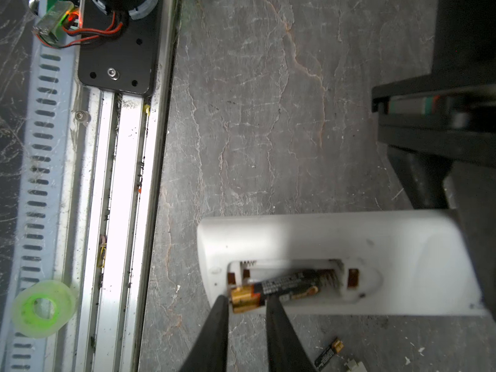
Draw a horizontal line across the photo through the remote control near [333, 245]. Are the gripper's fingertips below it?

Yep.

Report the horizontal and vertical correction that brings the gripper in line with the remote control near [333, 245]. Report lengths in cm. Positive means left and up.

[-3.8, 2.5]

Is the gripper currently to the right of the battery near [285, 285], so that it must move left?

Nope.

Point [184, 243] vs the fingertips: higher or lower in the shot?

Higher.

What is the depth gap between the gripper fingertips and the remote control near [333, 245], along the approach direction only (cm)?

0.8

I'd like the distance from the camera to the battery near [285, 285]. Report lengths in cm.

9.9

